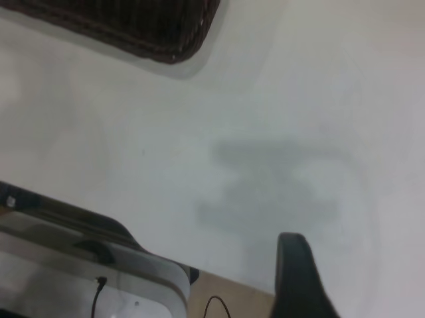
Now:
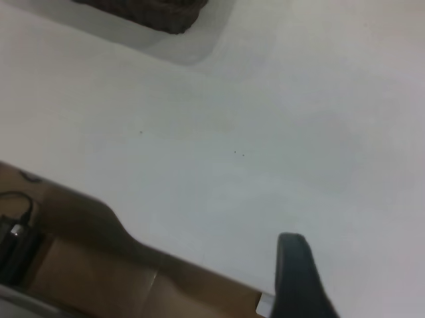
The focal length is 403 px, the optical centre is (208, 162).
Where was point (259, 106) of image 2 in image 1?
[254, 121]
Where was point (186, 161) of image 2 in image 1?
[186, 181]
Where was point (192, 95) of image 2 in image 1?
[188, 112]
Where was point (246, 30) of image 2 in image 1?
[241, 35]
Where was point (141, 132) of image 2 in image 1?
[142, 153]
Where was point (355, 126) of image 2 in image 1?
[345, 138]
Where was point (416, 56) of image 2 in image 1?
[414, 58]
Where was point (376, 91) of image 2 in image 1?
[369, 100]
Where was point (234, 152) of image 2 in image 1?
[231, 170]
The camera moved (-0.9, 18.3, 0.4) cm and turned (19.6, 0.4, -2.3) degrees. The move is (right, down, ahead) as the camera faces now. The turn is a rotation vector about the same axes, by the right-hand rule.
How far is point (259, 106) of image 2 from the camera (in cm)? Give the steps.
Match in image 1: (254, 121)
Lens distortion: small
Corrected for the turn = (254, 121) rotated by (-19.6, -0.4, 2.3) degrees = (251, 263)
Parallax in y = 263 - 106 = 157 px
Pixels from centre = 263 - 162 = 101 px
Depth = (focal length * move down - pixels from centre * move ahead) / parallax = (403 * 18.3 - 101 * 0.4) / 157 = (7374.9 - 40.4) / 157 = 7334.5 / 157 = 46.7 cm
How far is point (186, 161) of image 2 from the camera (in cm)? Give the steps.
Match in image 1: (186, 181)
Lens distortion: small
Corrected for the turn = (186, 181) rotated by (-19.6, -0.4, 2.3) degrees = (178, 326)
Parallax in y = 326 - 161 = 165 px
Pixels from centre = 326 - 162 = 164 px
Depth = (focal length * move down - pixels from centre * move ahead) / parallax = (403 * 18.3 - 164 * 0.4) / 165 = (7374.9 - 65.6) / 165 = 7309.3 / 165 = 44.3 cm
